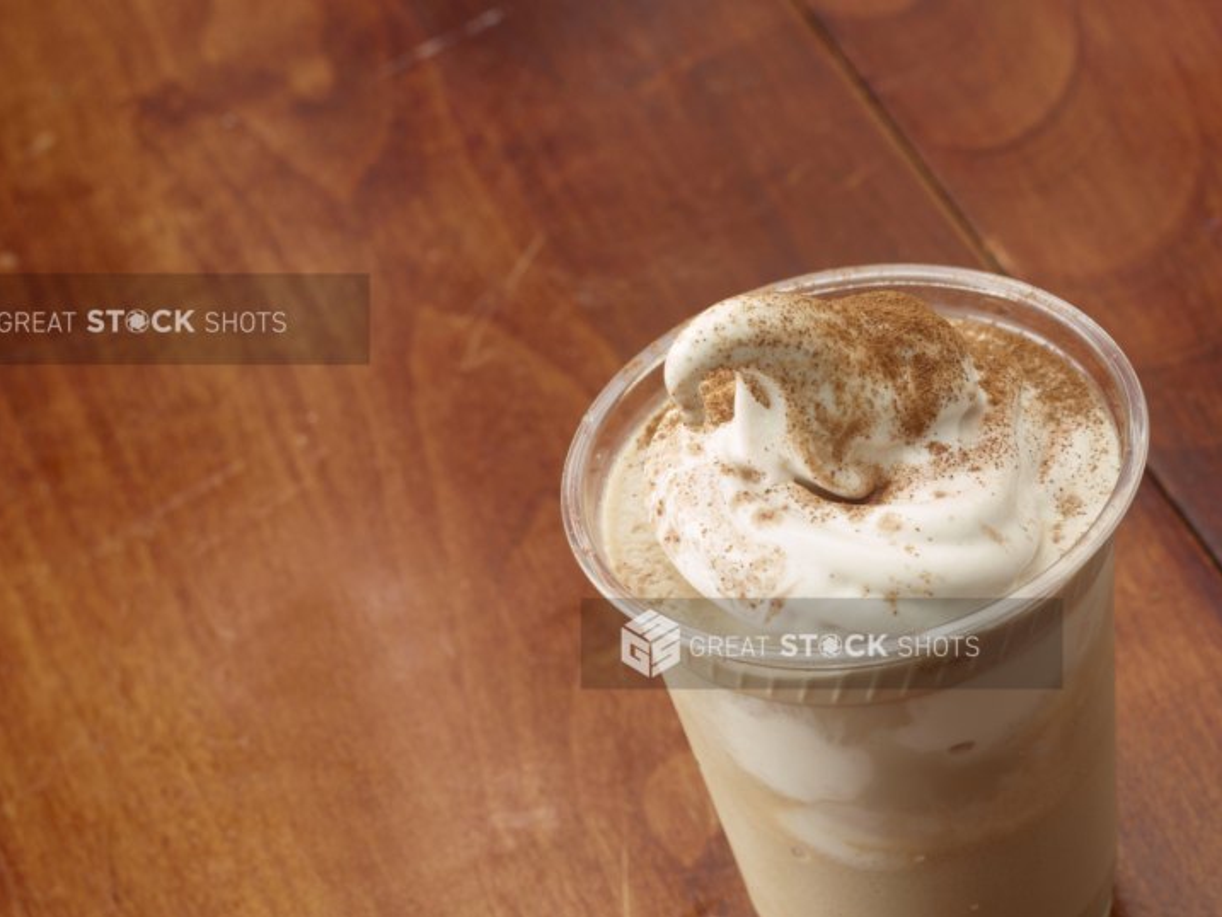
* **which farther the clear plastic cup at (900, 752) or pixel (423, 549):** pixel (423, 549)
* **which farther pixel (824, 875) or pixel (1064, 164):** pixel (1064, 164)
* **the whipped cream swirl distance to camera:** 0.397 metres
